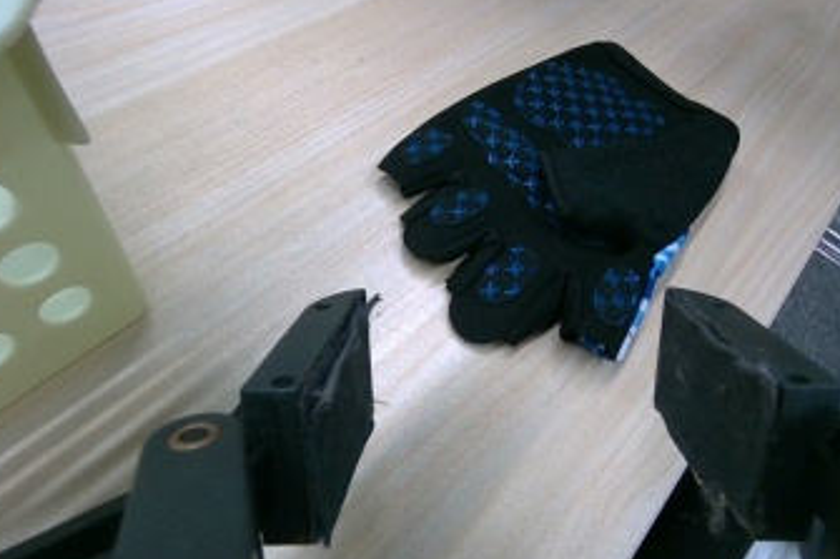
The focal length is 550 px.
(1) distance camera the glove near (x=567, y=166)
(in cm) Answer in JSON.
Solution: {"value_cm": 16.5}
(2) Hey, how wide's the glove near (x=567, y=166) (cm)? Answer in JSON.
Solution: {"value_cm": 8.5}
